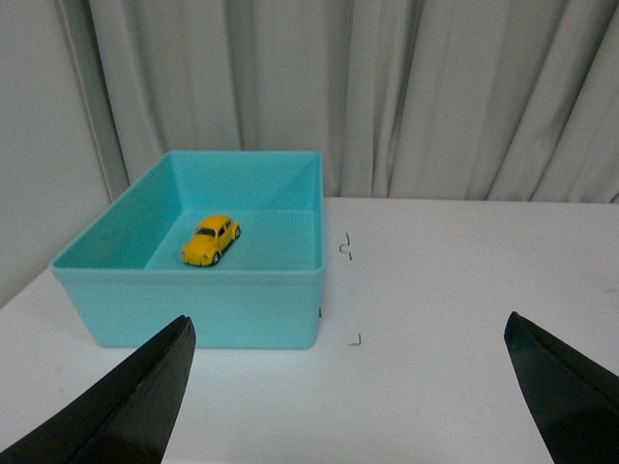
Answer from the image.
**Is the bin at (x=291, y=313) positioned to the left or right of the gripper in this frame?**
Left

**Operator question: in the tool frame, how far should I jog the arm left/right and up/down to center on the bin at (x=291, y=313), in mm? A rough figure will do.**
Left 25 mm; down 174 mm

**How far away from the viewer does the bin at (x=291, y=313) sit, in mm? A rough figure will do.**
364 mm

